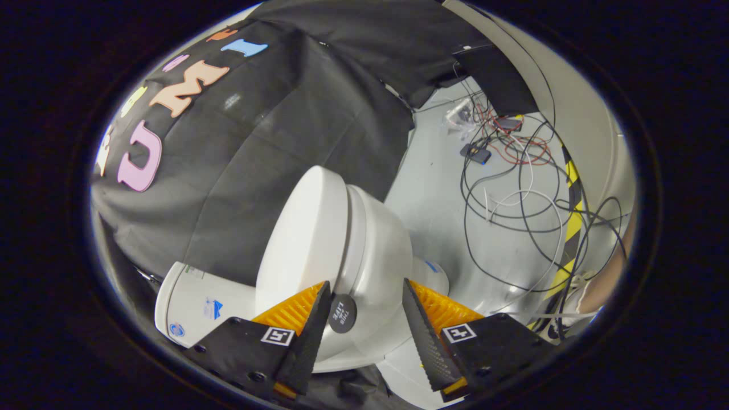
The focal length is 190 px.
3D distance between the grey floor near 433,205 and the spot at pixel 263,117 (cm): 75.6
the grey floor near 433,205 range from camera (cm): 59.7
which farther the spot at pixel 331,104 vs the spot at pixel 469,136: spot at pixel 331,104
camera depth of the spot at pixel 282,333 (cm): 6.3
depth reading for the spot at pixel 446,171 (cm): 61.6
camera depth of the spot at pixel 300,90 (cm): 62.1
